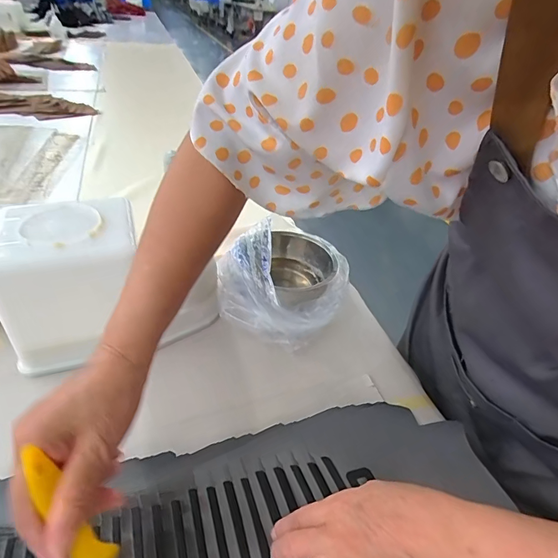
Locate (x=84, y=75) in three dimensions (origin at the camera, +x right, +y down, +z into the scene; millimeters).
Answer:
(-805, -842, 1608)

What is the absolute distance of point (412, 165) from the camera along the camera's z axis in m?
0.25

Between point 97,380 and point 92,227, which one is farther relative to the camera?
point 92,227

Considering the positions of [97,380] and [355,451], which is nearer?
[97,380]

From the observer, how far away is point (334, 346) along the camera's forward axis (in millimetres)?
527

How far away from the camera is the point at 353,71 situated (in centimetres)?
24.4

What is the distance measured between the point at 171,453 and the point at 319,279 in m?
0.33

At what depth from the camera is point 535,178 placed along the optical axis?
0.21m

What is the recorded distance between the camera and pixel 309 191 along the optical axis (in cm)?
34.5

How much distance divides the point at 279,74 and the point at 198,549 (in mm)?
387

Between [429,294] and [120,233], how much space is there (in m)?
0.41

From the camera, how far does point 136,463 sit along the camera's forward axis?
0.38 m

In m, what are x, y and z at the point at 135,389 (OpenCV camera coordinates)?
(-0.104, 0.080, 0.283)

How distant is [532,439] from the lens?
381 millimetres

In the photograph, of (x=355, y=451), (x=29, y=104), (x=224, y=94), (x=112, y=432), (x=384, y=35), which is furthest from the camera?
(x=29, y=104)

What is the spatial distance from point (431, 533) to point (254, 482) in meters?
0.18

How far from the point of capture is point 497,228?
0.25 meters

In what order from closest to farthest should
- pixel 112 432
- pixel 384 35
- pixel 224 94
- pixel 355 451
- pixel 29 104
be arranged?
pixel 384 35
pixel 112 432
pixel 224 94
pixel 355 451
pixel 29 104

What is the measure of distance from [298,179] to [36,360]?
1.204 ft

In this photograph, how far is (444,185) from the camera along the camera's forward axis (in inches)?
10.95

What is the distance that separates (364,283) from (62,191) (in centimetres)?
66.9

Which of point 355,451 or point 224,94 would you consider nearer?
point 224,94

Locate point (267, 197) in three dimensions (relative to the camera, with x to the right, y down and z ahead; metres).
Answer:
(-0.010, -0.074, 0.353)
